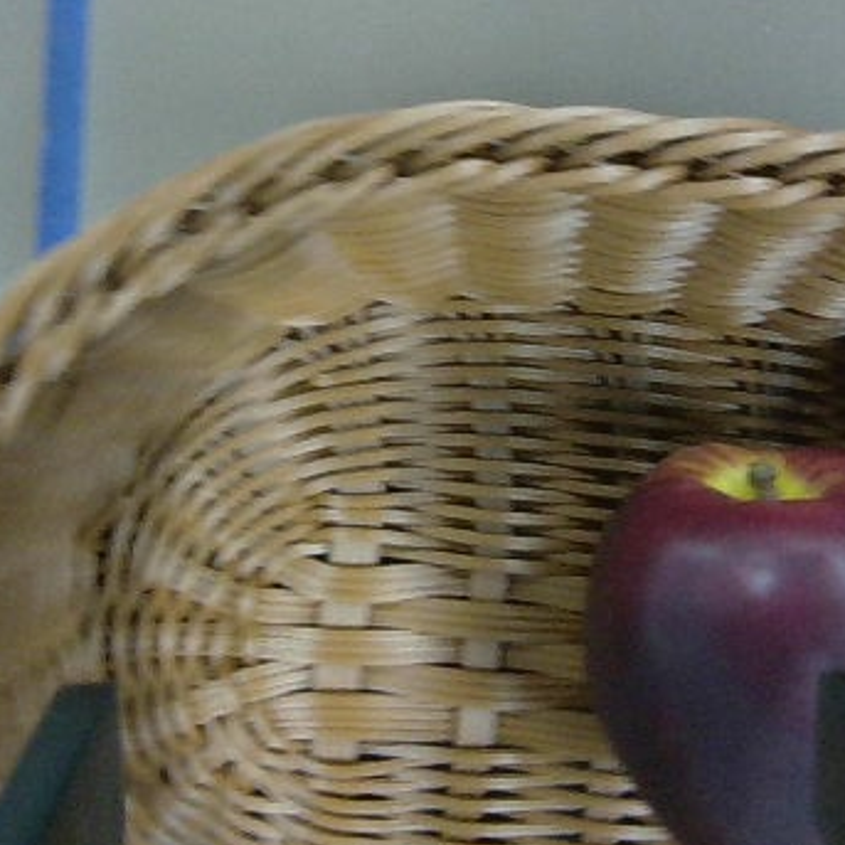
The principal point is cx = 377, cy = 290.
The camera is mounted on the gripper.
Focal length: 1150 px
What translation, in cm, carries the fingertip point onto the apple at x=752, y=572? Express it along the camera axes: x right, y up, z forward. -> [5.5, 0.8, 4.3]
